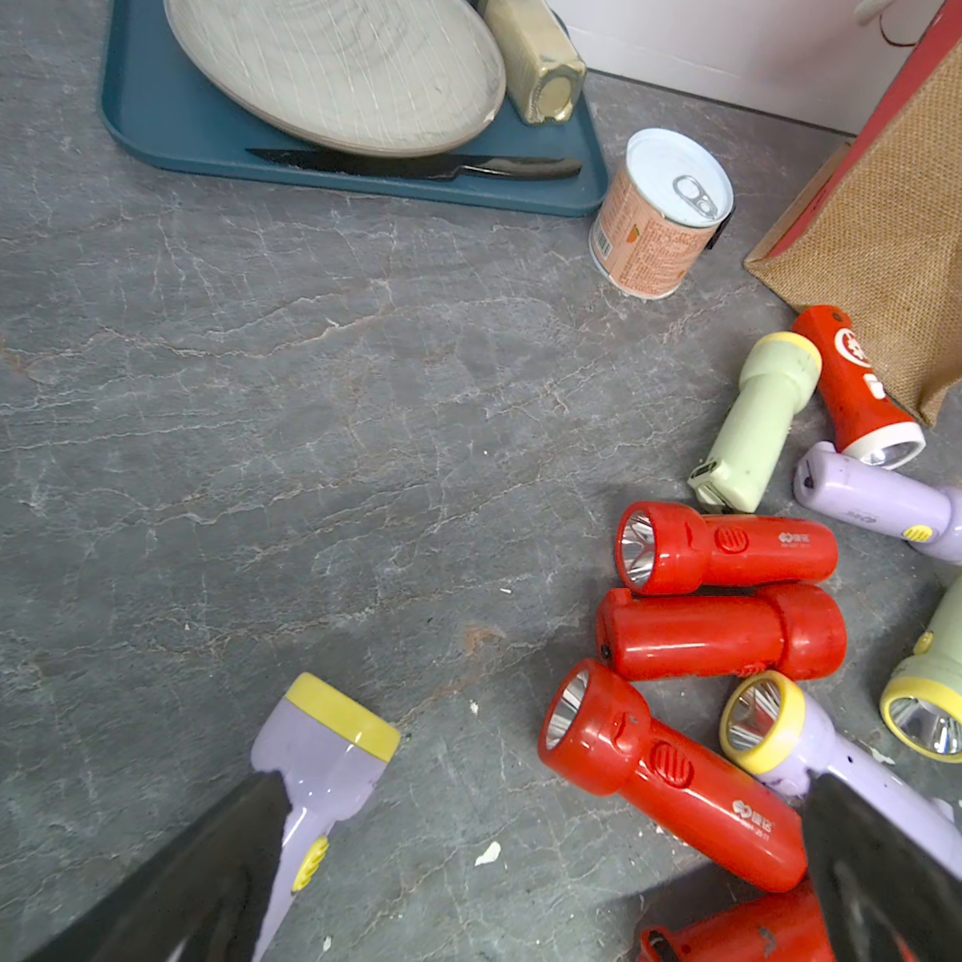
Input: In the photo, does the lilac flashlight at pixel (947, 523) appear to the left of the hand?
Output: nope
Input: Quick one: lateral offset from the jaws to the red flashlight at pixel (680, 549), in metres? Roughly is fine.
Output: Centering the tool tip on the red flashlight at pixel (680, 549) calls for a sideways translation of 0.07 metres to the right.
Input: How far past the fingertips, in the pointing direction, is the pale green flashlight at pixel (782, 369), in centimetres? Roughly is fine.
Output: The fingertips would draw even with the pale green flashlight at pixel (782, 369) after a forward move of 26 centimetres.
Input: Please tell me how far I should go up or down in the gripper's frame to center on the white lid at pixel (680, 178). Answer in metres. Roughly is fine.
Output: In the tool frame, the vertical correction needed to align with the white lid at pixel (680, 178) is 0.10 metres up.
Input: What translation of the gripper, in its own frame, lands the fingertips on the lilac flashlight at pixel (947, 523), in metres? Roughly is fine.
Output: Measured from the fingertips in the end effector's frame, the lilac flashlight at pixel (947, 523) lies 0.25 metres to the right, 0.08 metres down and 0.22 metres forward.
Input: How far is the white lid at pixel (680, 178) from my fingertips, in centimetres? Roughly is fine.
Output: The distance from the fingertips to the white lid at pixel (680, 178) is 35 centimetres.
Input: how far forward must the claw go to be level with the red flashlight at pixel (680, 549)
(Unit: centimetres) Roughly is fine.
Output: Looking down the gripper's axis, the fingertips are behind the red flashlight at pixel (680, 549) by 15 centimetres.
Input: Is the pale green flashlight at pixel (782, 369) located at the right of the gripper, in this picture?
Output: yep
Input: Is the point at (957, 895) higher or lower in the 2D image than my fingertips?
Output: In the 2D image, the point at (957, 895) appears lower than the fingertips.
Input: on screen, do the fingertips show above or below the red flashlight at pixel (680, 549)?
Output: In the image, the fingertips are below the red flashlight at pixel (680, 549).
